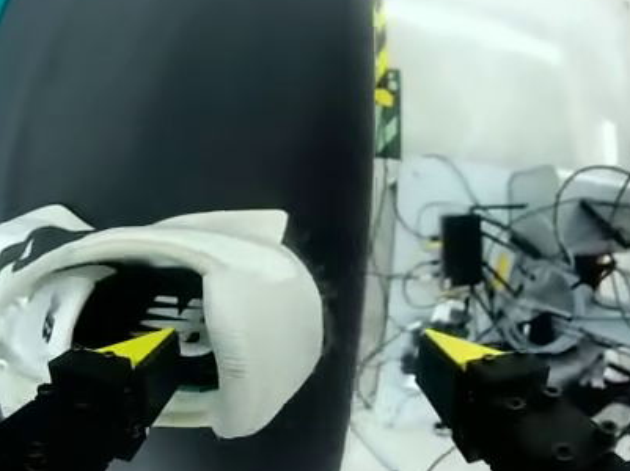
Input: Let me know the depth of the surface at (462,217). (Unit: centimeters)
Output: It's 84 centimeters away.
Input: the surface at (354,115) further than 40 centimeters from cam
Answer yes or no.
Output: no
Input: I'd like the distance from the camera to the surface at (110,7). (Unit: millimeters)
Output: The depth is 170 millimeters.
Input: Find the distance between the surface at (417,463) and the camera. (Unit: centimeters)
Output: Roughly 104 centimeters.
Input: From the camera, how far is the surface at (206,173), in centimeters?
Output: It's 18 centimeters away.
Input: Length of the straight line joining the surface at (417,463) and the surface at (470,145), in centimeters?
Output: The distance is about 119 centimeters.
